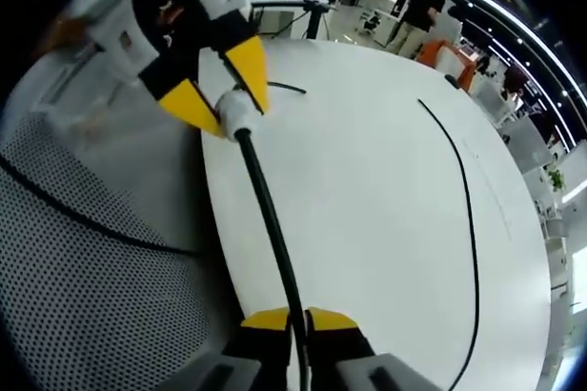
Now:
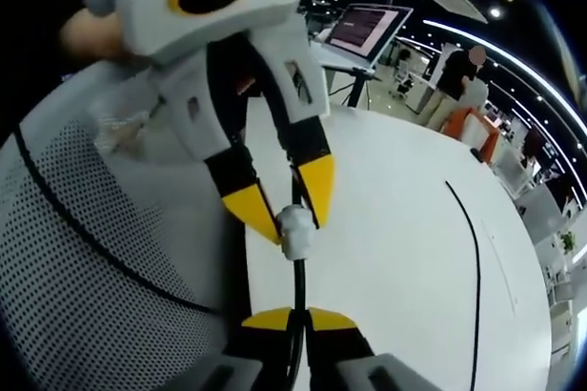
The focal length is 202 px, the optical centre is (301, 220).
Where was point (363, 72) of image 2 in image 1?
[316, 3]
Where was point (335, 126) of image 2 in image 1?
[293, 56]
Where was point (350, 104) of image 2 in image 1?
[308, 37]
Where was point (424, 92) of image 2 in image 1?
[392, 27]
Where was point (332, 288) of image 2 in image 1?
[305, 207]
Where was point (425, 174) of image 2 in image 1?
[396, 94]
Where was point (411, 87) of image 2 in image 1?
[378, 23]
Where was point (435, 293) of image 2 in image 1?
[421, 207]
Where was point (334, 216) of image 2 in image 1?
[299, 136]
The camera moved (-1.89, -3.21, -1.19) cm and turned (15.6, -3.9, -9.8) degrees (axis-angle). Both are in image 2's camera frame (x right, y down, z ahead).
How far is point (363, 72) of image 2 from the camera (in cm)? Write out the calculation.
In image 1: (316, 3)
Lens distortion: too large to triangulate
Depth ≈ 38.5 cm
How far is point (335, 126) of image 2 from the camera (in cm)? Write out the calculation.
In image 1: (293, 56)
Lens distortion: too large to triangulate
Depth ≈ 44.2 cm
